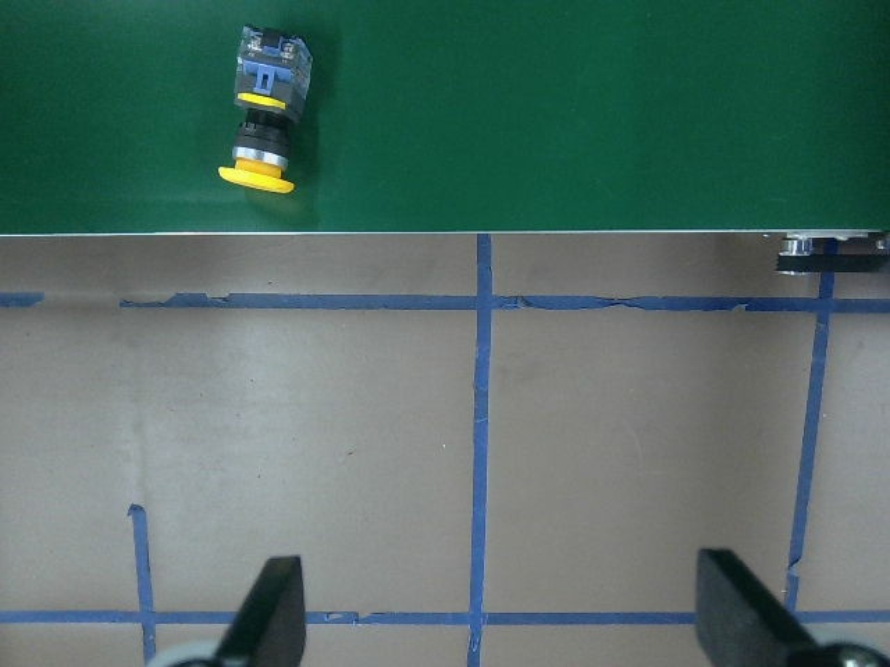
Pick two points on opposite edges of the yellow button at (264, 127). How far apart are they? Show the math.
Real size ≈ 8.0 cm
Edges: (255, 188), (279, 34)
Apparent size = √((279 - 255)² + (188 - 34)²) = 156 px
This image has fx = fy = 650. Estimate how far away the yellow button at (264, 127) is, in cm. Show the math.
Distance from the camera = focal length · real size / apparent size = 650 · 8.0 / 156 = 33.3 cm
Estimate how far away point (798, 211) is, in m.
0.36
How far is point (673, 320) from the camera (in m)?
0.45
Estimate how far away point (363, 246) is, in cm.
43.8
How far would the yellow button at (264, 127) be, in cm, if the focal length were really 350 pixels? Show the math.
Distance from the camera = focal length · real size / apparent size = 350 · 8.0 / 156 = 17.9 cm
